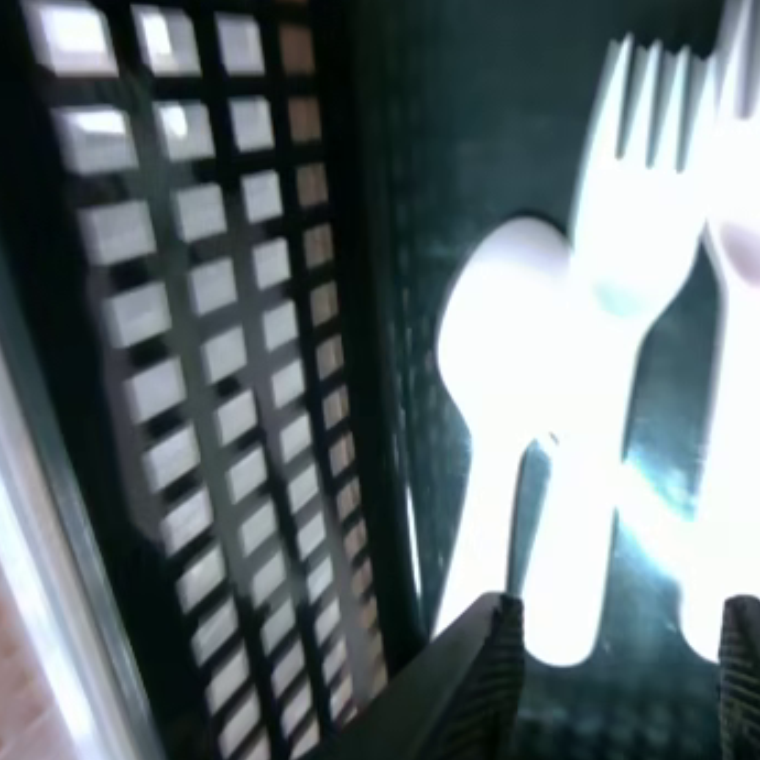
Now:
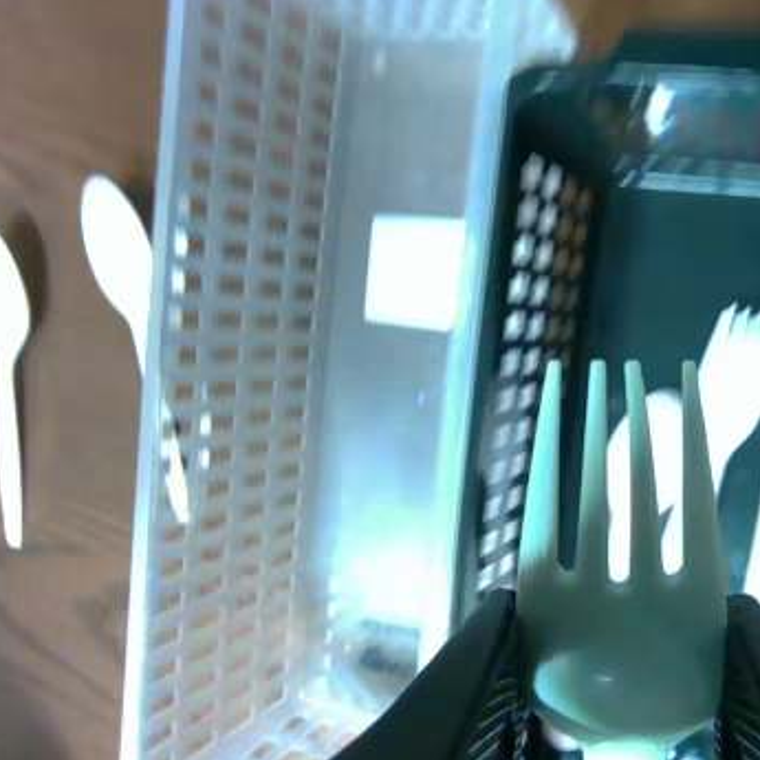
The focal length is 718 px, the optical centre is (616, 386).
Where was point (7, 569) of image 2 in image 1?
out of view
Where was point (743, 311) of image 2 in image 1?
[647, 50]
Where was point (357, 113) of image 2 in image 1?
out of view
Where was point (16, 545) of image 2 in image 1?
out of view
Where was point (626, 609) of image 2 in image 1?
moved
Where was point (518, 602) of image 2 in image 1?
on the gripper
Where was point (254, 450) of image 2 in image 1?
out of view
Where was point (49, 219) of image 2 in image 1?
out of view
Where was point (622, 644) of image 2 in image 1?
moved
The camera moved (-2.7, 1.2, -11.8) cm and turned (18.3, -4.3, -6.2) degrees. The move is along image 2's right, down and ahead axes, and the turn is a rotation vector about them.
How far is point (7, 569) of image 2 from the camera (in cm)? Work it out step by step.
Same point in image 1: out of view, so can't triangulate
Depth by eye: about 38.7 cm
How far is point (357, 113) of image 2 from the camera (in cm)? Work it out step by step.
Same point in image 1: out of view, so can't triangulate
Depth by eye: about 31.4 cm
